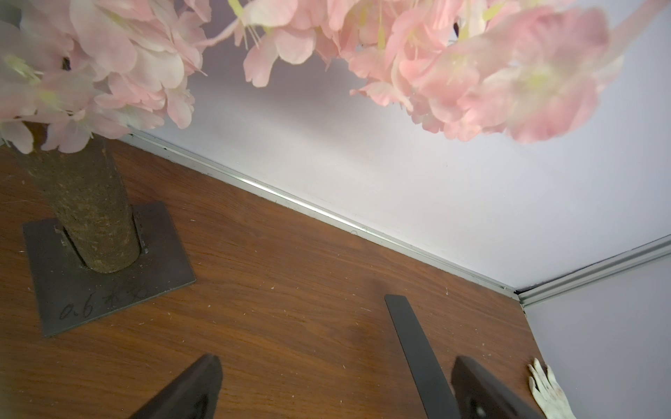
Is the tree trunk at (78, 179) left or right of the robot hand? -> Left.
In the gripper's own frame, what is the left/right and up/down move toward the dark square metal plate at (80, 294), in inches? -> Left 11.5 inches, down 4.0 inches.
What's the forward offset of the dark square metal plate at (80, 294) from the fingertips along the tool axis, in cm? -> Approximately 14.2 centimeters.
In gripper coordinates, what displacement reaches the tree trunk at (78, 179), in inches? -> Left 7.8 inches, up 1.3 inches, forward 4.4 inches.
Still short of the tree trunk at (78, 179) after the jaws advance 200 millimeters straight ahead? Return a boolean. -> False
